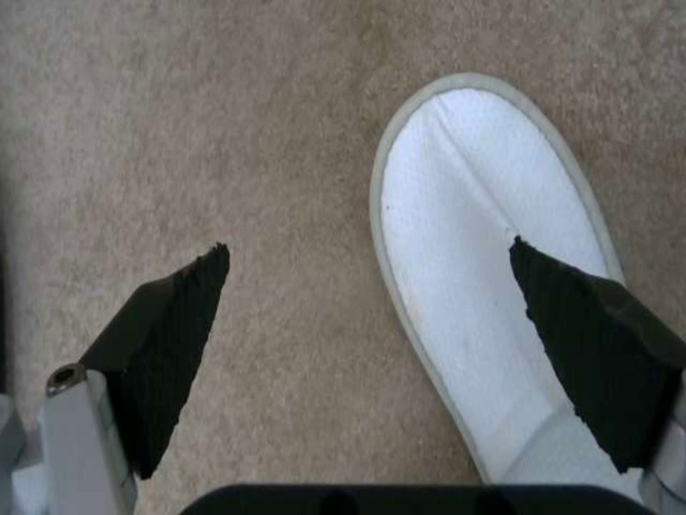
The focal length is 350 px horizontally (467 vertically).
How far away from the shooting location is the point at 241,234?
10.26 inches

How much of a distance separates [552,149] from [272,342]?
0.649 ft

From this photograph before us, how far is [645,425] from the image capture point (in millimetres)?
74

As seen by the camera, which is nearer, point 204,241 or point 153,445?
point 153,445

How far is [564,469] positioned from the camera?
17.8 cm

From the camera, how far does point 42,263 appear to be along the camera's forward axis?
0.320 m

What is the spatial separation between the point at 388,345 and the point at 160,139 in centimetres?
22.0

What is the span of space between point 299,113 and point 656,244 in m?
0.217

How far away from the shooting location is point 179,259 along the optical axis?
0.911 feet

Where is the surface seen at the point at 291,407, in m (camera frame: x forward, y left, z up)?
(0.247, 0.038, -0.080)

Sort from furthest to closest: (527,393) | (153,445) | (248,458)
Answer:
(248,458)
(527,393)
(153,445)

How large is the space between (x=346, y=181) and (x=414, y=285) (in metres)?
0.071

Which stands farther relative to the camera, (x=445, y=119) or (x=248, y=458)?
(x=248, y=458)

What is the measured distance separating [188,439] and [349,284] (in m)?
0.162

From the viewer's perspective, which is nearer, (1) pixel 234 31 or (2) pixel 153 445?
(2) pixel 153 445

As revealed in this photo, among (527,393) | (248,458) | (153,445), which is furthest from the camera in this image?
(248,458)

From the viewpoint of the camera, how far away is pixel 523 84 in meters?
0.196

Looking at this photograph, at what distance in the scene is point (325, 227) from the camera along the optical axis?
24.1 cm

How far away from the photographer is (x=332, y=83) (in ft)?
0.779

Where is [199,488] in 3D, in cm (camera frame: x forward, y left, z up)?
(26.8, 11.3, -13.5)

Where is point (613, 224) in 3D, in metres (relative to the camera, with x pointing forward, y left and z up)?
(0.185, -0.144, 0.013)

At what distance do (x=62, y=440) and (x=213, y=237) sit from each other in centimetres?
21.7

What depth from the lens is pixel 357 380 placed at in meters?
0.233
